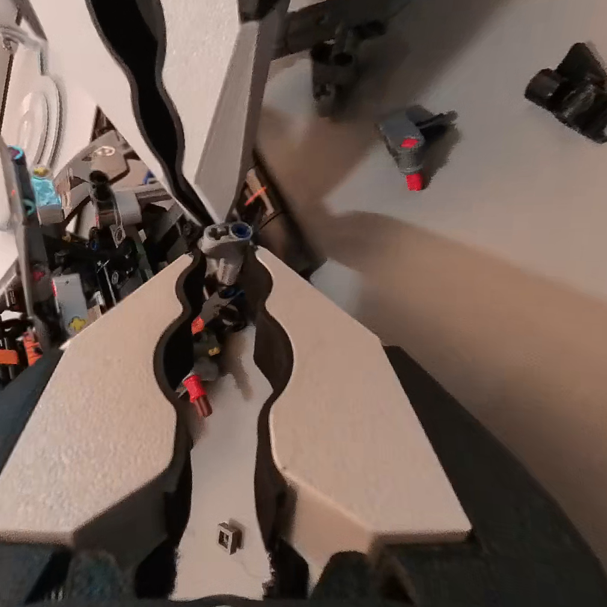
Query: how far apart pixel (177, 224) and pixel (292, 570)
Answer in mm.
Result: 130 millimeters
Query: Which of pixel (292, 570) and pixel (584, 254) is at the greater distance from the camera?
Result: pixel (292, 570)
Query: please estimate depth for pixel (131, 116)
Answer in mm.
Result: 120 millimeters
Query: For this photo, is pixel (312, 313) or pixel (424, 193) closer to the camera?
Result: pixel (312, 313)
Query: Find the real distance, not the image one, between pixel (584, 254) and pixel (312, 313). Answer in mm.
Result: 64 millimeters
